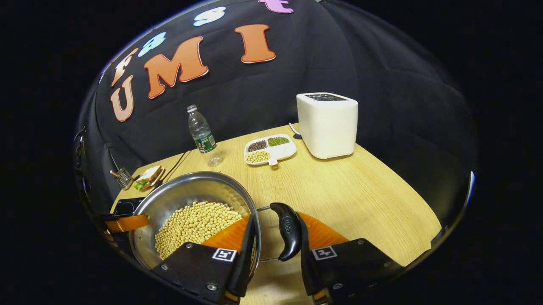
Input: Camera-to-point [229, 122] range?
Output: 60.5 centimetres
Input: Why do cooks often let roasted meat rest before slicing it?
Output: Resting helps the meat keep more of its juices when it is cut.
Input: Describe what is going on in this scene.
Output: A gripper with orange fingers is near a metal pan of pale, round beans on a light wooden table. Behind it are a plastic bottle, a white divided dish and a white box-shaped appliance. Colourful letters hang on a dark cloth backdrop.
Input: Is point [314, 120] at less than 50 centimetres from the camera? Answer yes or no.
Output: Yes
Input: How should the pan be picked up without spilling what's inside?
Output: Grip the black handle firmly and keep it level.
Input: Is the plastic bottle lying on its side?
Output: No, the bottle is standing upright on the table.
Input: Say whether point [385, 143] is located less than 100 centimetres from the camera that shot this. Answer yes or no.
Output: Yes
